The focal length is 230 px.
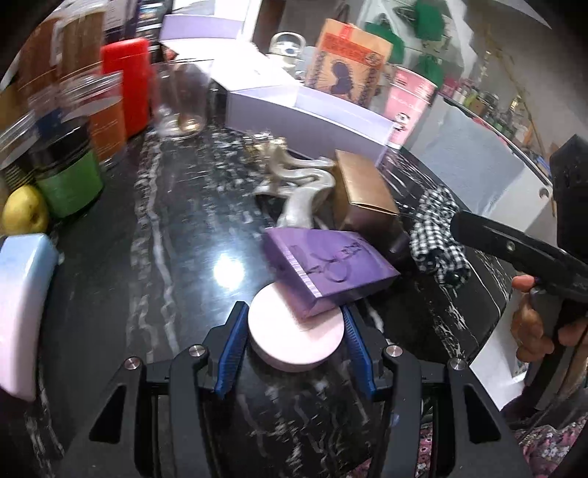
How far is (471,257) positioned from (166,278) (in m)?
0.339

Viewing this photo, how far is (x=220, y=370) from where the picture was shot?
0.069 metres

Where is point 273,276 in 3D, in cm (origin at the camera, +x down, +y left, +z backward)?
(1.9, 1.3, -15.2)

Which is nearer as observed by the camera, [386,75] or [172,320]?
[172,320]

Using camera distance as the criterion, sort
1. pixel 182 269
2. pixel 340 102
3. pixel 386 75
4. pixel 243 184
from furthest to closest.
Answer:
pixel 386 75 → pixel 340 102 → pixel 243 184 → pixel 182 269

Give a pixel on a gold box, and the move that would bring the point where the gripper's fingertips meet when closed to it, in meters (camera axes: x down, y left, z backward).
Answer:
[364,191], offset (-0.083, -0.060, -0.048)

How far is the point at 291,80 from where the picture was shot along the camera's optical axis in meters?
0.379

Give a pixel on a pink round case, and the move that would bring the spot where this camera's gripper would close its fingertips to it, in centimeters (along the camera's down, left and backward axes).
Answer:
(294, 338), offset (0.7, -0.1, 3.1)

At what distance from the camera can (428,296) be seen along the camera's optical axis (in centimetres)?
17.1

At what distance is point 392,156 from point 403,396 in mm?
421

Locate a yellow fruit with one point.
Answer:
[26, 217]

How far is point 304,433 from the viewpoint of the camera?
9.0 cm

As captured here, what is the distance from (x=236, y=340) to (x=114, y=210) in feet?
0.546

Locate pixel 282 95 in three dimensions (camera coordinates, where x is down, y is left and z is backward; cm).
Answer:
(-29.7, 2.2, -36.5)

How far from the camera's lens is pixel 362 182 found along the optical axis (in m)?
0.188

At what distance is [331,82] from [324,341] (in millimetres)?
501

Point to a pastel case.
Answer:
(22, 313)

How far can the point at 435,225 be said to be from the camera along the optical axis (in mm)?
132

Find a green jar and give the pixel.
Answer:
(69,179)

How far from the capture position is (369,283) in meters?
0.113

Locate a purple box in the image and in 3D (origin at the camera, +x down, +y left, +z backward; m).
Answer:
(330, 264), at (0.008, -0.019, -0.112)

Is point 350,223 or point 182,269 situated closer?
point 182,269

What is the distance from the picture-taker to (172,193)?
0.182 m
